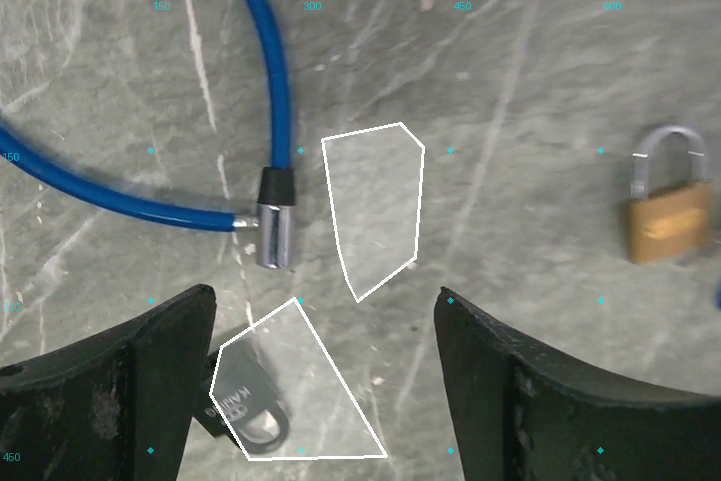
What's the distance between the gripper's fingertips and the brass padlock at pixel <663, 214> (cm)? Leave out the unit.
30.4
